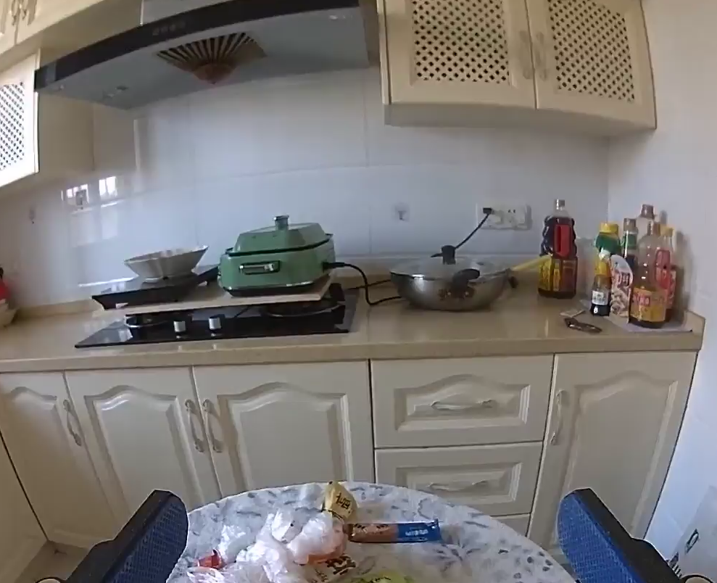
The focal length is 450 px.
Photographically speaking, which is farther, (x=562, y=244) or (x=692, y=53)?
(x=562, y=244)

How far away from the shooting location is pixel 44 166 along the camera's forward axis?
1.139 meters

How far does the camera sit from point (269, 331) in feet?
3.307

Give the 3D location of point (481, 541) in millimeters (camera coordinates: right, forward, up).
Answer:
(140, 432, -276)

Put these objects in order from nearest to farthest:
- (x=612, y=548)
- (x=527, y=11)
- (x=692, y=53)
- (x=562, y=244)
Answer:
(x=612, y=548)
(x=692, y=53)
(x=527, y=11)
(x=562, y=244)

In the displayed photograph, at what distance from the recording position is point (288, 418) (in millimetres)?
945

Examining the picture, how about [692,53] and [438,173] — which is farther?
[438,173]

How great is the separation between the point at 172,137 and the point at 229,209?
1.124 ft

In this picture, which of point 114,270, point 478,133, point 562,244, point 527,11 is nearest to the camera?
point 527,11

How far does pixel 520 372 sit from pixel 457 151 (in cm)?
76.7

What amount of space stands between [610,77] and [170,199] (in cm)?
140.2

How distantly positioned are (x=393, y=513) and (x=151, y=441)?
75.5 cm

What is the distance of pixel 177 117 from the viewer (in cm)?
136.7

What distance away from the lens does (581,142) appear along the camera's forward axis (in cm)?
131.2

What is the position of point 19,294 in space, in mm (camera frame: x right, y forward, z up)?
(-1445, 1515, 52)

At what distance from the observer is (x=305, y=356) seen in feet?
2.987

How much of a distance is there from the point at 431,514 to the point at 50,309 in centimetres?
169.5

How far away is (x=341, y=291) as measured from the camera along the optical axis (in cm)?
120.6

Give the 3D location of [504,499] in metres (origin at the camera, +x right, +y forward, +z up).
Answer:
(0.360, 0.964, -0.498)

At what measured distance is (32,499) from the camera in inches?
42.60

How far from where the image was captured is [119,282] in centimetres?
148.5

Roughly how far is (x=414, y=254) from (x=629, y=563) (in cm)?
136.7

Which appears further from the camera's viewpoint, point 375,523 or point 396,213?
point 396,213
